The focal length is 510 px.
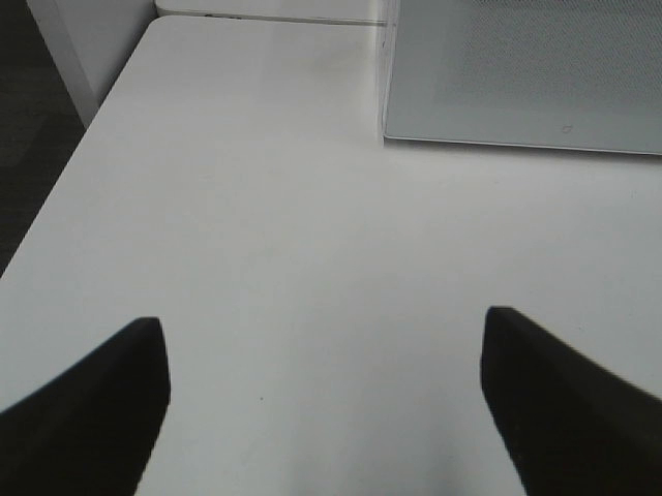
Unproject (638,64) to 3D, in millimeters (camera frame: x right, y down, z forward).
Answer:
(261, -136, 434)

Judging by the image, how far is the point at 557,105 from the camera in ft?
1.55

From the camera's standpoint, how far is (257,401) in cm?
35.3

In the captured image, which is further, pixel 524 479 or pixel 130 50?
pixel 130 50

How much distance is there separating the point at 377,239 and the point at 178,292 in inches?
6.84

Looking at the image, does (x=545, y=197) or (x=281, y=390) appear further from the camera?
(x=545, y=197)

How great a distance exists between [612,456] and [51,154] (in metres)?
1.67

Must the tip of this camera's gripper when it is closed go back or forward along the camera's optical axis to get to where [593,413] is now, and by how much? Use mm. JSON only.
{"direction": "back", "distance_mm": 44}

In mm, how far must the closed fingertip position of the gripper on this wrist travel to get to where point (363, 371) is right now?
259

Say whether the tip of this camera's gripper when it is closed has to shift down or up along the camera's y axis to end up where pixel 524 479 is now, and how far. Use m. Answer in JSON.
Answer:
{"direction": "down", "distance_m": 0.020}

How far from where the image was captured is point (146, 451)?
0.354 ft

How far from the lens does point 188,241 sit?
0.45 m

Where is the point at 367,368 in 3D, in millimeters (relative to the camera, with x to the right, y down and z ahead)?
(28, 104, 370)

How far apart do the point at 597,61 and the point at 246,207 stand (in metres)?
0.33

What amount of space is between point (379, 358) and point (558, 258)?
0.599ft

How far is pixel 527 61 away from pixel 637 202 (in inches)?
6.77

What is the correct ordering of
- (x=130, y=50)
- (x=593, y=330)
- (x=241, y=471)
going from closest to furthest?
(x=241, y=471) → (x=593, y=330) → (x=130, y=50)

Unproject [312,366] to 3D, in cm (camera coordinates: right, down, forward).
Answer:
(-1.2, 10.2, 37.1)

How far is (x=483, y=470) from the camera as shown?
1.067 feet

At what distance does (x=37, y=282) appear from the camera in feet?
1.36

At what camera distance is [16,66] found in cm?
179.4

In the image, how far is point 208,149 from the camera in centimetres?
53.0

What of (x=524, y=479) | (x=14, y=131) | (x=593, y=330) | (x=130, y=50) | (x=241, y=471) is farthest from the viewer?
(x=14, y=131)

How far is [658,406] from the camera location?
0.258 feet

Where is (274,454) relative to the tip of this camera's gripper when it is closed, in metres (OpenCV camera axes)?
(-0.035, 0.115, 0.209)

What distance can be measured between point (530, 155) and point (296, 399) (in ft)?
1.12
